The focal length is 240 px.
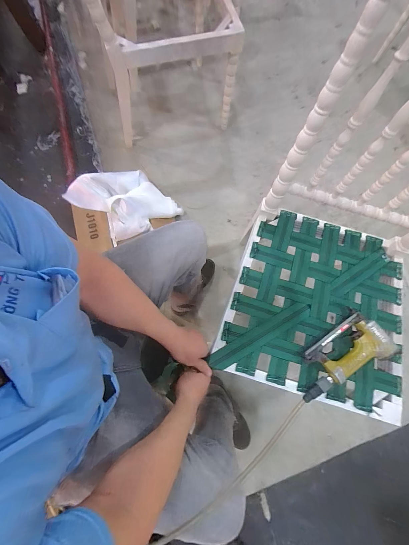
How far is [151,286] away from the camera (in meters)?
0.529

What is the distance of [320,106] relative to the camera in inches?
16.15

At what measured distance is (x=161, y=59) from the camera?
83.8 cm

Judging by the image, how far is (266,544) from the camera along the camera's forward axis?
2.807 feet

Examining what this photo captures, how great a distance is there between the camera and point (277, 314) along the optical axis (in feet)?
2.002

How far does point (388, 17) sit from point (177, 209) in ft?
2.769

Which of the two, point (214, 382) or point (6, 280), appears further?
point (214, 382)

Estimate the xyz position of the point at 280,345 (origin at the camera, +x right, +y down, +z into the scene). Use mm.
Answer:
(188, 181, 591)

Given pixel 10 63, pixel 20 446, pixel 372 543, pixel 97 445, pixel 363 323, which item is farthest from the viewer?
pixel 10 63

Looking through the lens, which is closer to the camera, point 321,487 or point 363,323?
point 363,323

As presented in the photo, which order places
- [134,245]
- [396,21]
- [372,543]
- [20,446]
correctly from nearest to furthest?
[20,446] < [396,21] < [134,245] < [372,543]

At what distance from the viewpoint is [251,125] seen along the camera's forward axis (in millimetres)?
1258

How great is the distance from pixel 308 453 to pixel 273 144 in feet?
4.461

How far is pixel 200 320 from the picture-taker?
1.034 metres

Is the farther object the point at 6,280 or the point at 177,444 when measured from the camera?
the point at 177,444

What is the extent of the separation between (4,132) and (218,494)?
1.669m

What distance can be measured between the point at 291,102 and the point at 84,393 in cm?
158.7

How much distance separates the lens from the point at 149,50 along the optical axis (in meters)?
0.807

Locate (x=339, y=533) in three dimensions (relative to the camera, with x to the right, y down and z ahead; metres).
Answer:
(0.491, 0.948, 0.866)

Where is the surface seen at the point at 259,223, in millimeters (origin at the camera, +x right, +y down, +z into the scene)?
(155, -139, 675)

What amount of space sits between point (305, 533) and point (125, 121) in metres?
1.769

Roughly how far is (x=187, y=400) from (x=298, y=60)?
1.773m

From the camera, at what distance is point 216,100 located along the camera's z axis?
1.318 meters
